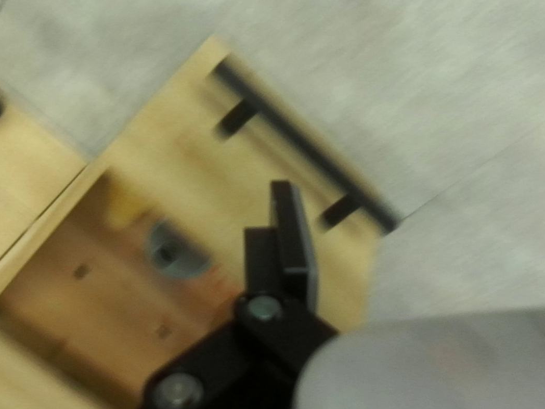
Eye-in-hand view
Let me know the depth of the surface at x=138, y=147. The surface at x=138, y=147 has a depth from the camera of 11.1 in.
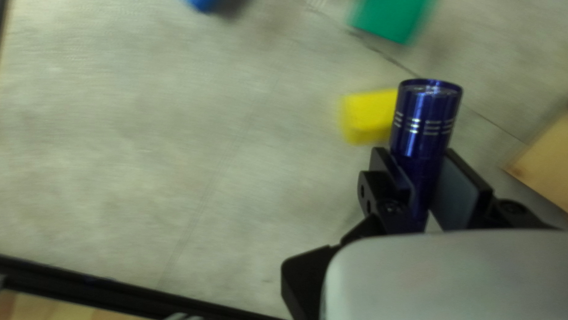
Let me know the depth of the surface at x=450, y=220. The surface at x=450, y=220 has a depth from the camera of 5.4 in.
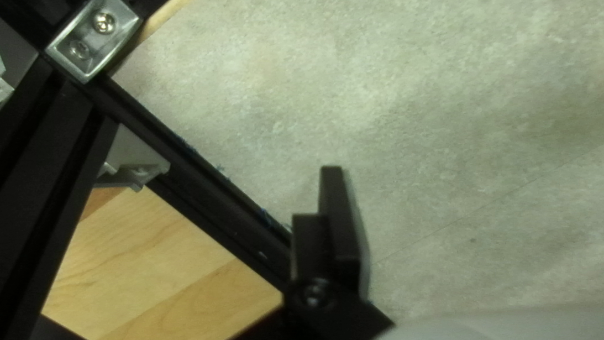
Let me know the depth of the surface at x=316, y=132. The surface at x=316, y=132 has a depth from the camera of 10.5 in.
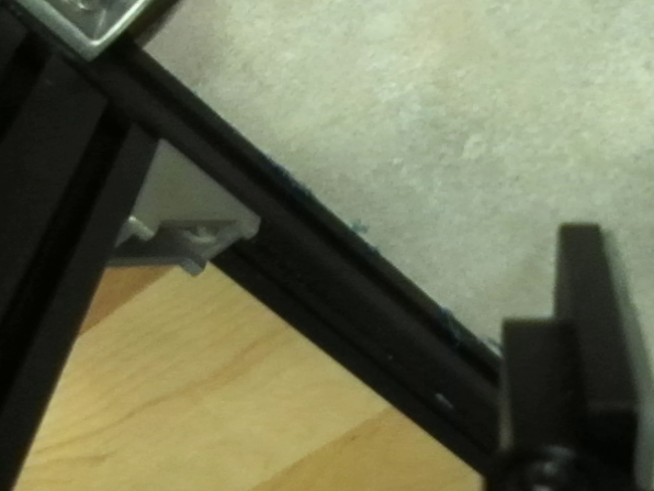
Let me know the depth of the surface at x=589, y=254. The surface at x=589, y=254 has a depth from the camera of 5.2 in.
